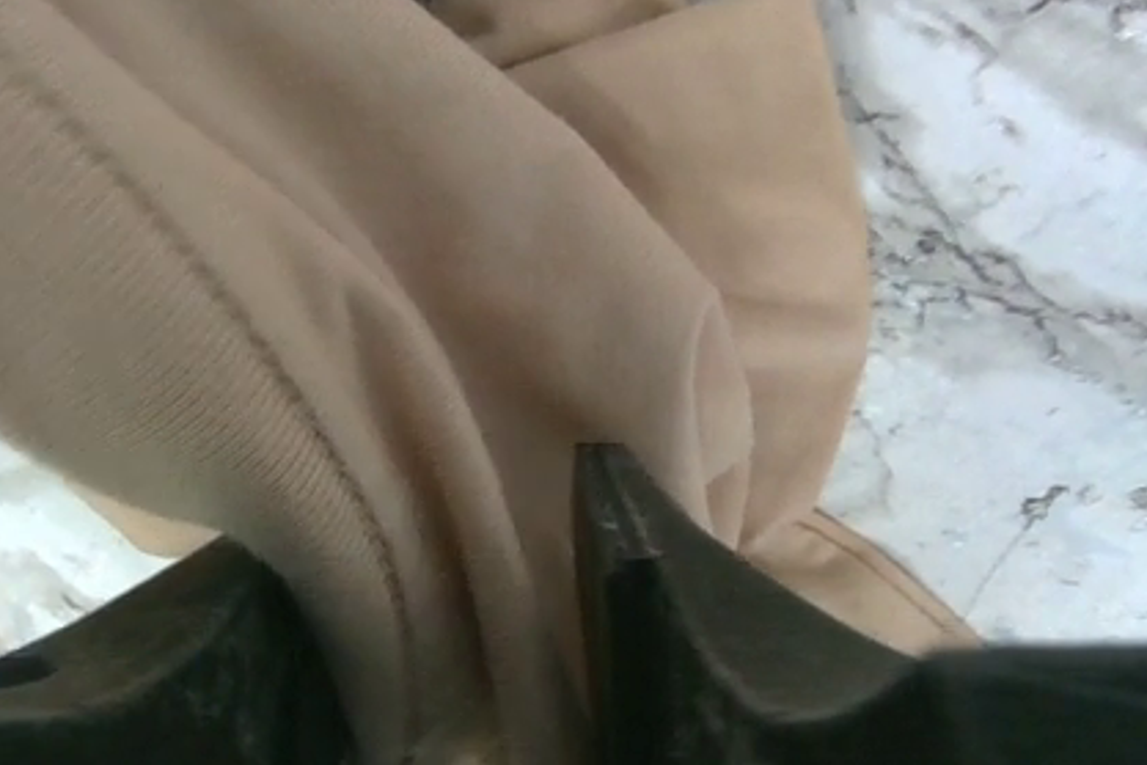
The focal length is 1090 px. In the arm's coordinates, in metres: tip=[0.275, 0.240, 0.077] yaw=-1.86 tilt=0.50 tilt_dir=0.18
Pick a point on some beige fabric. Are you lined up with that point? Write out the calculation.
Beige fabric: pixel (39, 97)
Spot straight below the gripper: (470, 457)
Error right in the picture ≈ -0.024 m
Error up in the picture ≈ 0.059 m
Picture right, in the arm's axes = (cos(yaw), sin(yaw)) = (cos(-1.86), sin(-1.86)) = (-0.285, -0.958)
Picture up, in the arm's axes = (-sin(yaw), cos(yaw)) = (0.958, -0.285)
Move = error right × picture right + error up × picture up = -0.024 × (-0.285, -0.958) + 0.059 × (0.958, -0.285) = (0.063, 0.006) m
Goal = tip + move = (0.275, 0.240) + (0.063, 0.006) = (0.338, 0.246) m
Length of the move = √(0.063² + 0.006²) = 0.063 m
Lined up (within 0.02 m)? 0.063 ≥ 0.02, so no
